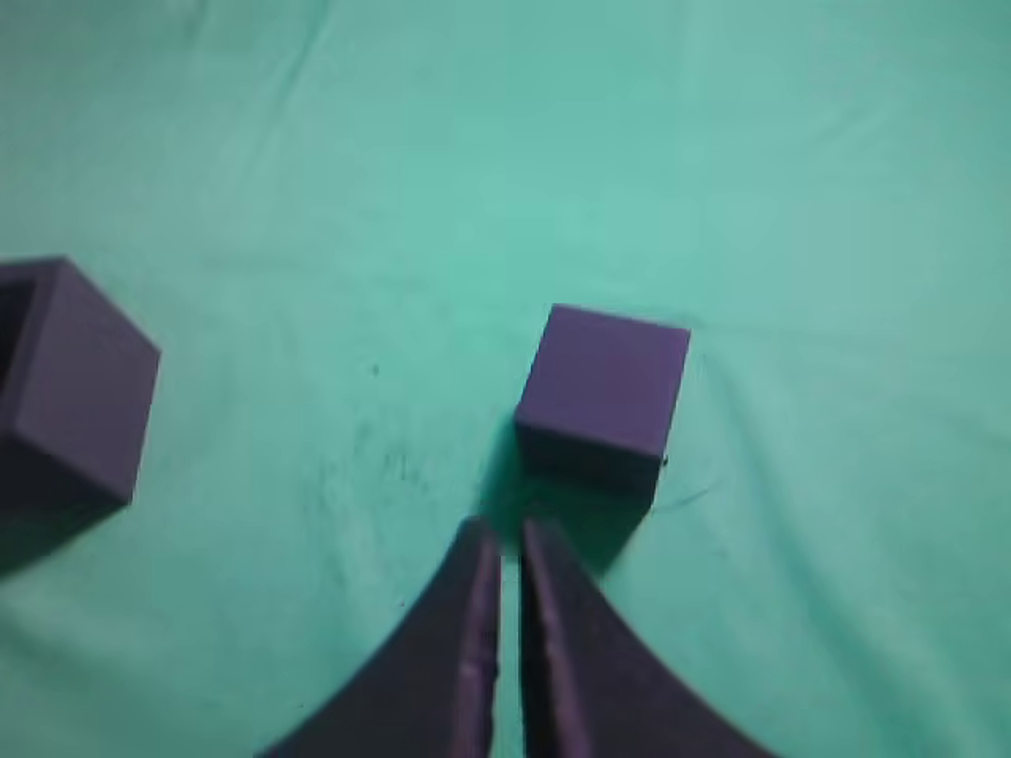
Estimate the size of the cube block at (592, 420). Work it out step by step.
Actual size ≈ 7.2 cm
Endpoints: (578, 487), (616, 316)
Size in the image = √((616 − 578)² + (487 − 316)²) = 175 px
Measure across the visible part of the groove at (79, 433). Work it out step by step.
Actual size ≈ 11.4 cm
Endpoints: (79, 270), (79, 531)
Size in the image = 531 − 270 = 261 px
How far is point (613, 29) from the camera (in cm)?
46.9
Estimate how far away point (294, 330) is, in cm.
37.6
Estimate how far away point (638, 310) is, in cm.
36.3
